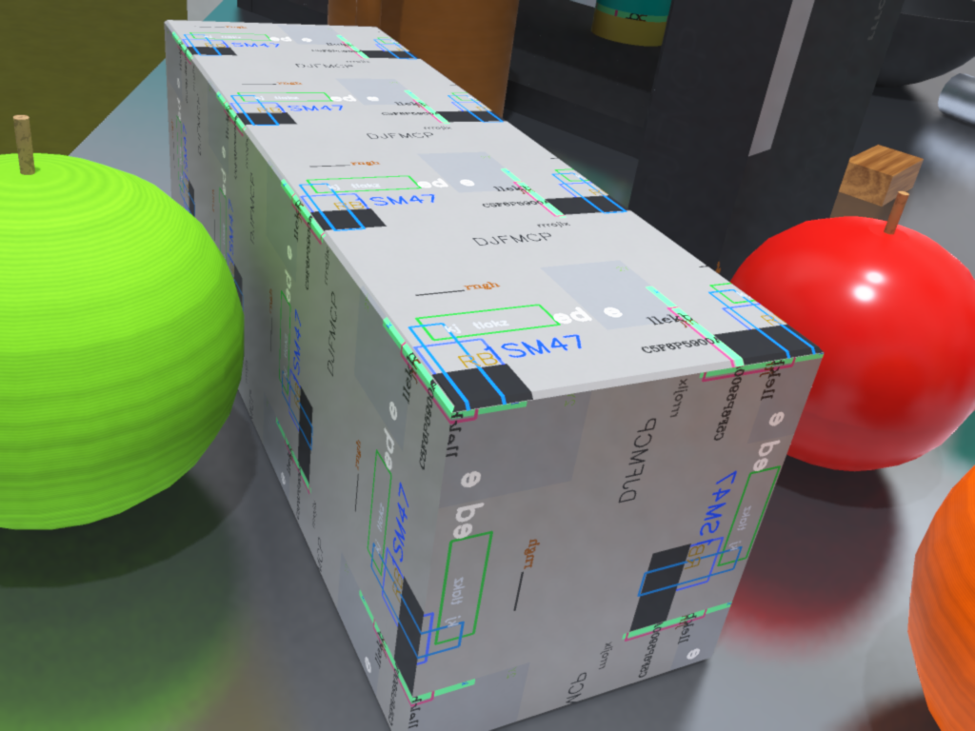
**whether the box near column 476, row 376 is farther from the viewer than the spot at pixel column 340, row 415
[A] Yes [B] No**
B

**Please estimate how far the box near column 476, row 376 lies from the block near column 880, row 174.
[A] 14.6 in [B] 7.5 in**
A

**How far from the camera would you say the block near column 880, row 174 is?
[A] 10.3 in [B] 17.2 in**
B

